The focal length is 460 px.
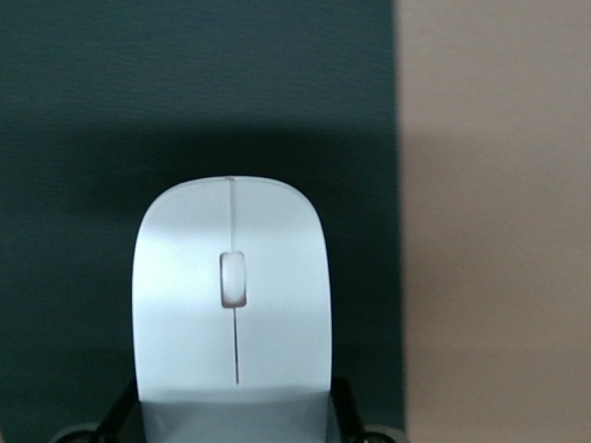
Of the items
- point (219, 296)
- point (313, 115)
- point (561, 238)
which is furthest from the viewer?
point (561, 238)

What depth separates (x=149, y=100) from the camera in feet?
0.46

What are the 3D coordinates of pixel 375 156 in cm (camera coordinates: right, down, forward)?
(2.6, -2.1, 15.3)

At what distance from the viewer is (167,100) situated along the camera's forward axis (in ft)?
0.46

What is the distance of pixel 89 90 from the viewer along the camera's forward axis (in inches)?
5.42

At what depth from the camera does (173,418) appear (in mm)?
128

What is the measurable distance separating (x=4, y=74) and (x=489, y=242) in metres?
0.17

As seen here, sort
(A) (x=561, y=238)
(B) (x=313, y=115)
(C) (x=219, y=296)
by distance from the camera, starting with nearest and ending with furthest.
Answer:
(C) (x=219, y=296) < (B) (x=313, y=115) < (A) (x=561, y=238)

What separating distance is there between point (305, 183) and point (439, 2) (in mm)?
68

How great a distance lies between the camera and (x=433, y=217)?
16.2 cm

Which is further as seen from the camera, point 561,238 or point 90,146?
point 561,238

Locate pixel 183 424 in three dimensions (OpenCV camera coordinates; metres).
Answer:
(-0.032, 0.058, 0.129)

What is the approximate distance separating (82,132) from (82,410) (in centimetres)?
10.6

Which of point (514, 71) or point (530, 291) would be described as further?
point (530, 291)

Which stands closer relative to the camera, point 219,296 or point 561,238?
point 219,296

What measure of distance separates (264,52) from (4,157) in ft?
0.29

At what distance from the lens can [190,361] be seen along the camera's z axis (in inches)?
4.98

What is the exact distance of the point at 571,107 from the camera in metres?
0.16

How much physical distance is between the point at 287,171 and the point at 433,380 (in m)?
0.10

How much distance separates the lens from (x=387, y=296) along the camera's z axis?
17.0cm

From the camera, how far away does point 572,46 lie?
5.91 inches

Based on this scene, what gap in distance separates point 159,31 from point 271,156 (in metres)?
0.05

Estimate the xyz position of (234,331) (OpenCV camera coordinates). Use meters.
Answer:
(-0.017, 0.031, 0.127)
